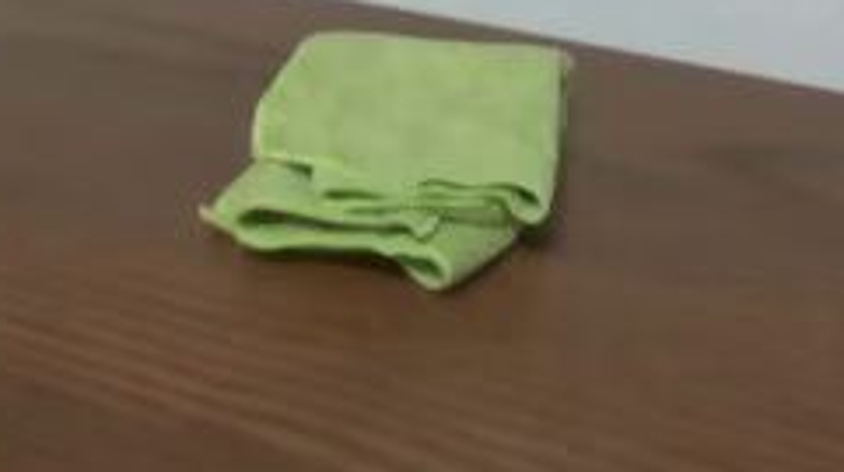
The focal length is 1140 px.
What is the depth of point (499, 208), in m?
0.42
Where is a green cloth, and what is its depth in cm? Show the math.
Location: (404, 124)
Opposite edges: (252, 138), (555, 176)
Apparent span = √((555 − 252)² + (176 − 138)²) = 305 px
True span ≈ 11.7 cm
Depth = focal length × true span / apparent span = 1140 × 11.7 / 305 = 43.7 cm
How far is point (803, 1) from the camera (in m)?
0.61
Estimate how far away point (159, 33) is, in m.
0.60
